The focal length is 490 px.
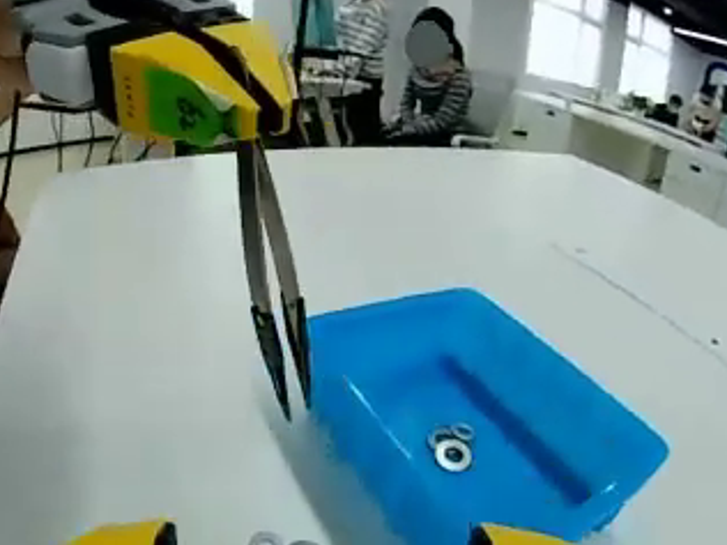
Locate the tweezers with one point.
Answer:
(270,290)

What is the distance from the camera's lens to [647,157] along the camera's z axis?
3144mm

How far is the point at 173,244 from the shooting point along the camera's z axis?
17.45 inches

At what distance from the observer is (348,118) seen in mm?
2515

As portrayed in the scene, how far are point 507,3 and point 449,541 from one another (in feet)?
15.51

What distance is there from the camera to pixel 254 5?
3.89 metres

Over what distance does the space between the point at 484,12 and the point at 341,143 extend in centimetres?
244.0

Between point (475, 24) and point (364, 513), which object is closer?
point (364, 513)

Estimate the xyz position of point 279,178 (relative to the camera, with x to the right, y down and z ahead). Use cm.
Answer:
(-11.7, -13.4, 67.1)

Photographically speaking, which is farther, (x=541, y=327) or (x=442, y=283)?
(x=442, y=283)

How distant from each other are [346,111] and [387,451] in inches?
97.42

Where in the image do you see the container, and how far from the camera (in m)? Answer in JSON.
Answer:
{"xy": [601, 426], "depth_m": 0.219}

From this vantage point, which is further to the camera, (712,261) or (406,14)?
(406,14)

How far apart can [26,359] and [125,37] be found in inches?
9.71

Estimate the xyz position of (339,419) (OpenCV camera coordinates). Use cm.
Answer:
(-1.2, 7.3, 23.4)

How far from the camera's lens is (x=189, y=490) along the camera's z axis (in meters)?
0.20

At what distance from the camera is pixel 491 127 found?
248.0cm

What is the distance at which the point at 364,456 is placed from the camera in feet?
0.71

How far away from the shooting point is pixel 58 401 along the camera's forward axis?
239 mm
